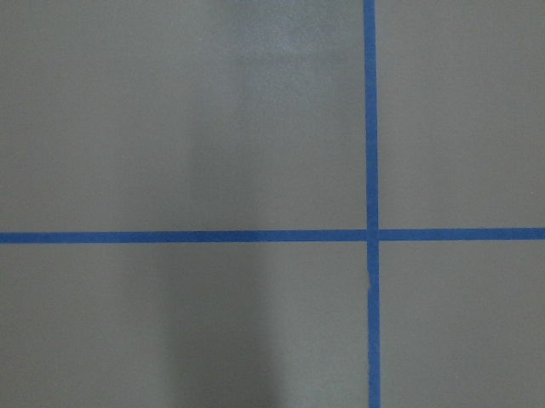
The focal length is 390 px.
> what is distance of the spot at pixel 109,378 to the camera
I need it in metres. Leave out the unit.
0.341
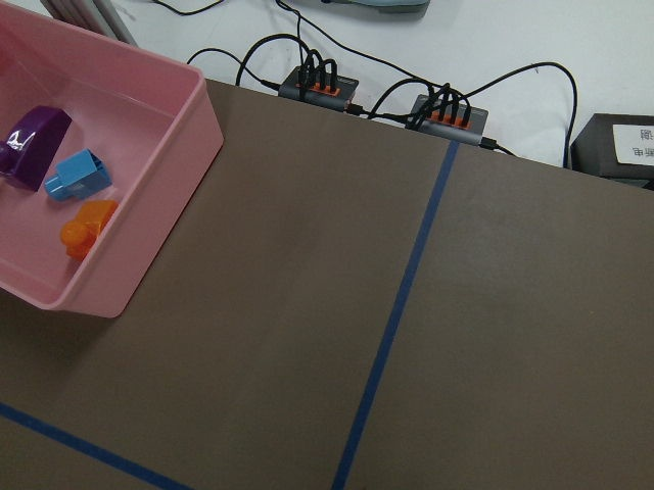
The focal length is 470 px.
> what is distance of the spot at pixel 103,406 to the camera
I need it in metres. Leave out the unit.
0.433
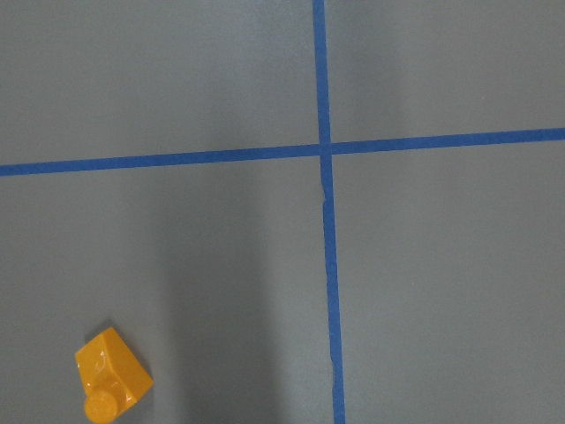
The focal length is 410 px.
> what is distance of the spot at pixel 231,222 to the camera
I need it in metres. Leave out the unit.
0.359
